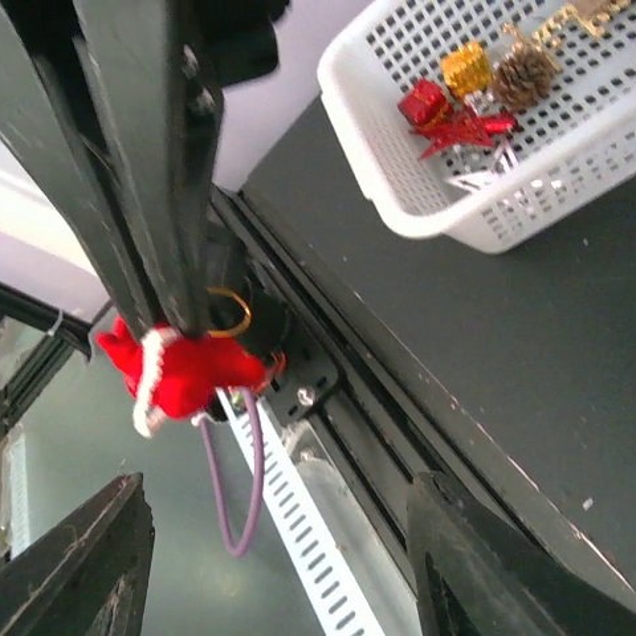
Is the basket at <616, 113> within a radius of 200 millimetres around the gripper fingertips? Answer yes or no.
=> No.
alignment move for the pinecone at <525, 76> in millimeters?
=> 191 millimetres right; 68 millimetres up.
find the forward offset of the pinecone at <525, 76> from the fingertips along the approach axis
Answer in millimeters.
=> 370 millimetres.
